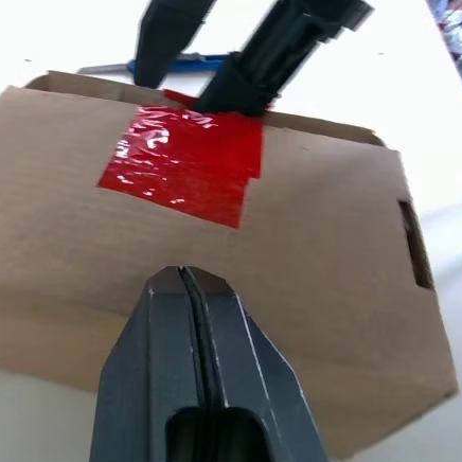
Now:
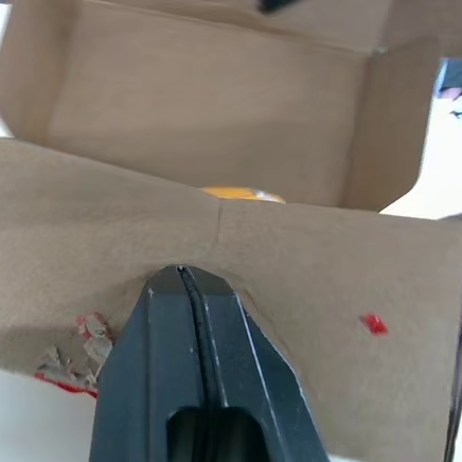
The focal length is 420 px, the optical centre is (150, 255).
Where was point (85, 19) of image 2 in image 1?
out of view
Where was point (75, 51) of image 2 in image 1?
out of view
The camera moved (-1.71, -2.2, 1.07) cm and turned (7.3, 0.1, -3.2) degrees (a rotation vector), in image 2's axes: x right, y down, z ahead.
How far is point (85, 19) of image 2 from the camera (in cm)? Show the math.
Same point in image 1: out of view, so can't triangulate
Depth by eye ≈ 26.5 cm
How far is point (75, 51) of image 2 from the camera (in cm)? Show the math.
Same point in image 1: out of view, so can't triangulate
Depth by eye ≈ 28.0 cm
